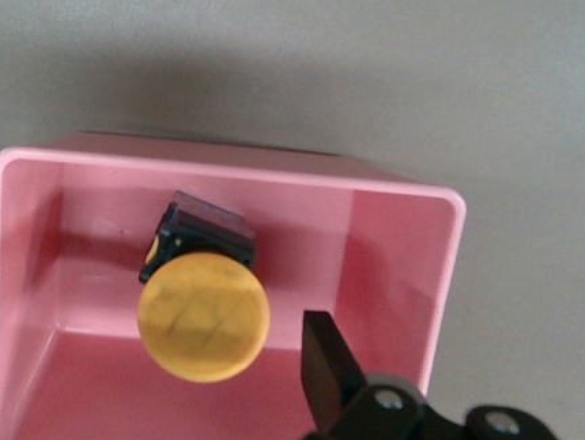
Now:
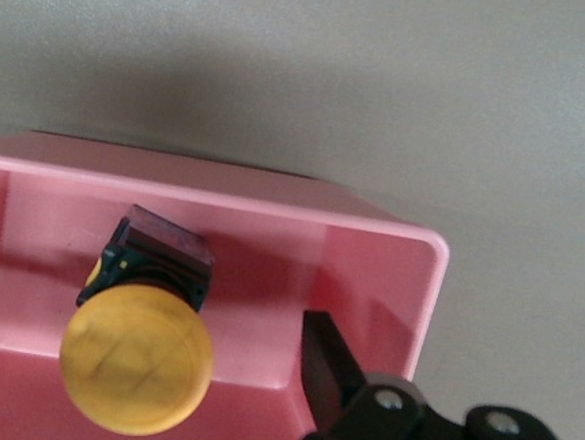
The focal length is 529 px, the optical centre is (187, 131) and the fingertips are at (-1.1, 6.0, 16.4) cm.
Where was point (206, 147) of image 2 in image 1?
[239, 135]
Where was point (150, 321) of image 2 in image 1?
[214, 282]
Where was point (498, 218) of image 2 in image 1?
[508, 179]
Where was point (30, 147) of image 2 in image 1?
[91, 144]
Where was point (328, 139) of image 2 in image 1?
[348, 119]
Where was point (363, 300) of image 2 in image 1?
[391, 258]
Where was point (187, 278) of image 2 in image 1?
[235, 249]
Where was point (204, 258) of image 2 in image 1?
[246, 232]
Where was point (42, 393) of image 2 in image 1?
[111, 367]
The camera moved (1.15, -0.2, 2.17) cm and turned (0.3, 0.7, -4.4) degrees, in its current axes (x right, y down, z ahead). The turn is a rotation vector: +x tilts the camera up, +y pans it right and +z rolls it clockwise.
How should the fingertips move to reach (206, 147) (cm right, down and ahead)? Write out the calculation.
Same point in image 1: (239, 135)
Lens distortion: small
Corrected for the turn = (239, 135) rotated by (-0.3, -0.7, 4.4) degrees = (232, 141)
Disparity in x = 232 - 206 = 26 px
Pixels from centre = 232 - 187 = 45 px
Depth = (focal length * move right - pixels from centre * move ahead) / disparity = (529 * 1.15 - 45 * 2.17) / 26 = (608.35 - 97.65) / 26 = 510.7 / 26 = 19.6 cm
Right of the camera = (x - centre x) * depth / focal length = (206 - 187) * 19.6 / 529 = 0.7 cm
Down from the camera = (y - centre y) * depth / focal length = (147 - 131) * 19.6 / 529 = 0.6 cm
From the fingertips = (right, down, depth) - fingertips = (0.7, 0.6, 19.6) - (-1.1, 6.0, 16.4) = (1.8, -5.4, 3.2) cm
Between the fingers? no
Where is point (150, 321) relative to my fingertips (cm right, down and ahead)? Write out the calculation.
Same point in image 1: (214, 282)
Lens distortion: small
Corrected for the turn = (214, 282) rotated by (-0.3, -0.7, 4.4) degrees = (196, 286)
Disparity in x = 196 - 150 = 46 px
Pixels from centre = 196 - 187 = 9 px
Depth = (focal length * move right - pixels from centre * move ahead) / disparity = (529 * 1.15 - 9 * 2.17) / 46 = (608.35 - 19.53) / 46 = 588.82 / 46 = 12.8 cm
Right of the camera = (x - centre x) * depth / focal length = (150 - 187) * 12.8 / 529 = -0.9 cm
Down from the camera = (y - centre y) * depth / focal length = (321 - 131) * 12.8 / 529 = 4.6 cm
From the fingertips = (right, down, depth) - fingertips = (-0.9, 4.6, 12.8) - (-1.1, 6.0, 16.4) = (0.2, -1.4, -3.6) cm
Between the fingers? maybe
